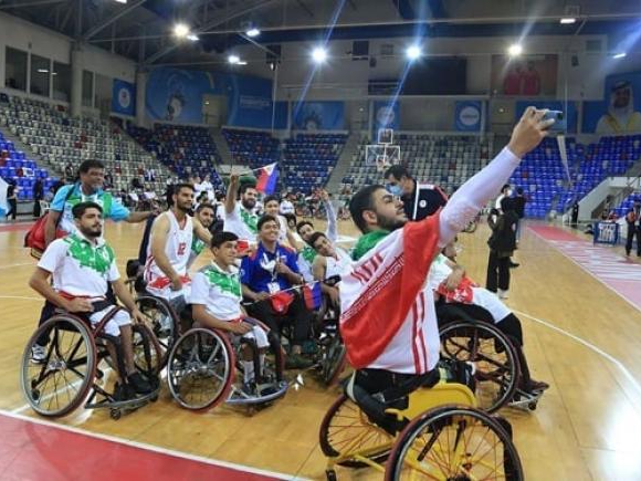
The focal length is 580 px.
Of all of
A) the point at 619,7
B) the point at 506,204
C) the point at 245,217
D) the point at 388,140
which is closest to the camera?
the point at 245,217

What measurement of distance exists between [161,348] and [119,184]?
57.9ft

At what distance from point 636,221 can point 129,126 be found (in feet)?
66.4

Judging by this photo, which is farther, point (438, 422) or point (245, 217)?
point (245, 217)

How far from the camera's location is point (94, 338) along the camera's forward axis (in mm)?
2918

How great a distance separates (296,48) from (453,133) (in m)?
8.39

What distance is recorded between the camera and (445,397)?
1.97 metres

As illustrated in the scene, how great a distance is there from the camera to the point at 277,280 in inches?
152

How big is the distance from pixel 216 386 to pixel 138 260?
1.42 metres

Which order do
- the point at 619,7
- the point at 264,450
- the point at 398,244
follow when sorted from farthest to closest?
the point at 619,7
the point at 264,450
the point at 398,244

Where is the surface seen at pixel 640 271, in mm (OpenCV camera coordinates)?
(5288, 511, 9476)

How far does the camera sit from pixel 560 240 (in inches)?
585

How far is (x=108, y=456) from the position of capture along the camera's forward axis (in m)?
2.54

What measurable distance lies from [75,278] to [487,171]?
7.78 feet

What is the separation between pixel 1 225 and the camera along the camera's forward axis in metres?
12.9

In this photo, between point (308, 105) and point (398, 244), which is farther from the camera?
point (308, 105)

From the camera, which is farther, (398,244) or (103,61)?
(103,61)

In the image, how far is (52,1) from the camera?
17.7 m

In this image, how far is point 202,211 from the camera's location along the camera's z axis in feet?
16.1

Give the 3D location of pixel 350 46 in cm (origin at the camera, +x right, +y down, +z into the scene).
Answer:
(142, -900, 2687)

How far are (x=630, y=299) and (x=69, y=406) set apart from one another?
21.2 feet

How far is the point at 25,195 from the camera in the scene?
16.0 m

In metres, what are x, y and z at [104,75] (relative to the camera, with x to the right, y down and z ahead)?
(-8.73, -6.66, 23.46)
